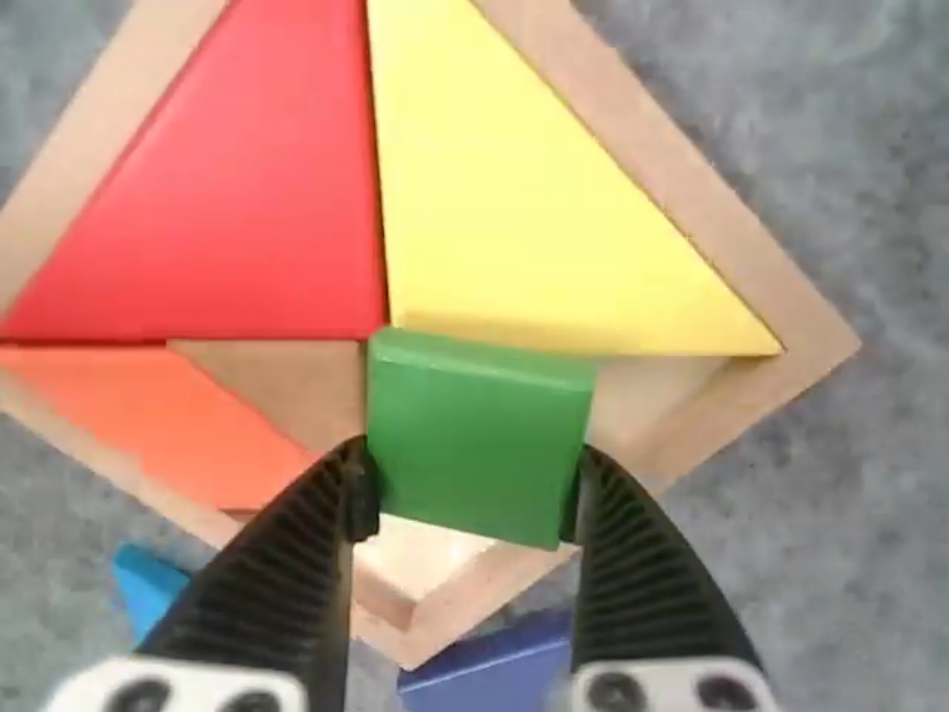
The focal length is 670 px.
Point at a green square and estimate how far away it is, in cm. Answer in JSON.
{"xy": [472, 436], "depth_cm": 11.4}
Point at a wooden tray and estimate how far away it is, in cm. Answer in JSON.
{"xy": [801, 349], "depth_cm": 12.3}
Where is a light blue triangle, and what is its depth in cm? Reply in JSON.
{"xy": [146, 586], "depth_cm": 15.0}
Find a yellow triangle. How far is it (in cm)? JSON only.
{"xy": [519, 208], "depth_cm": 11.2}
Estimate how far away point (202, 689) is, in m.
0.071
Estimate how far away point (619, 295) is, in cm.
11.9
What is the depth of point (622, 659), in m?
0.079
